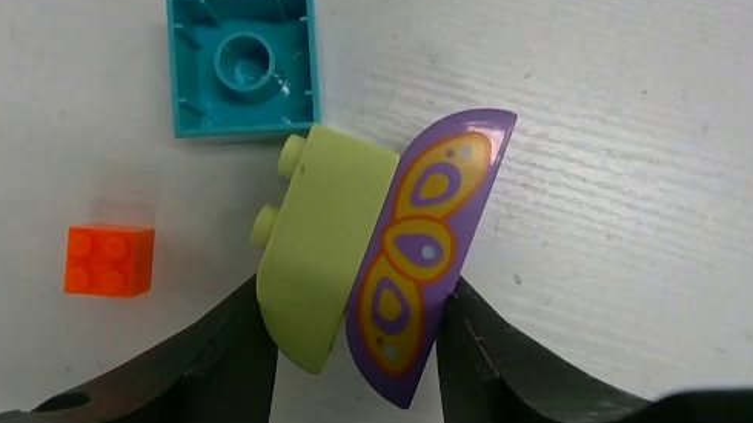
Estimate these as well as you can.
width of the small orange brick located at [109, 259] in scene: 19 millimetres
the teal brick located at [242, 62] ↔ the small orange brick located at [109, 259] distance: 55 millimetres
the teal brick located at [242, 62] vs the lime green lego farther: the teal brick
